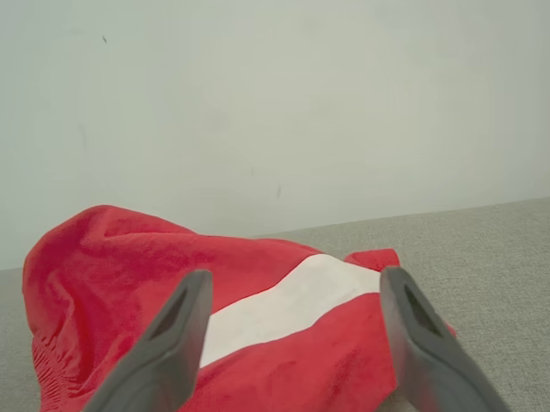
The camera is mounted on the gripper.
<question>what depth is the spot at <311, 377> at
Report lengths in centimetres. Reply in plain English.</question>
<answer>Seen from the camera, the spot at <311, 377> lies at a depth of 17.9 centimetres.</answer>
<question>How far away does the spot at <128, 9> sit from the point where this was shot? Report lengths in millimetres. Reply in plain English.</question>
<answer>Measured from the camera, the spot at <128, 9> is 587 millimetres away.</answer>
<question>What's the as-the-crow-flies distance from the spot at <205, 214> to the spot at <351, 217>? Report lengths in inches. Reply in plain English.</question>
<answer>A straight line from the spot at <205, 214> to the spot at <351, 217> would be 8.8 inches long.</answer>
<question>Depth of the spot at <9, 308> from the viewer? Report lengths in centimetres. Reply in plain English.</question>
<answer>In this image, the depth of the spot at <9, 308> is roughly 42.1 centimetres.</answer>
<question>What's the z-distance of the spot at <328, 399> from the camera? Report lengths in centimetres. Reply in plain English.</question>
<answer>The camera sees the spot at <328, 399> at a depth of 17.2 centimetres.</answer>
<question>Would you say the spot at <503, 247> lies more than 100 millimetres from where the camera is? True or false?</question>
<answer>True</answer>
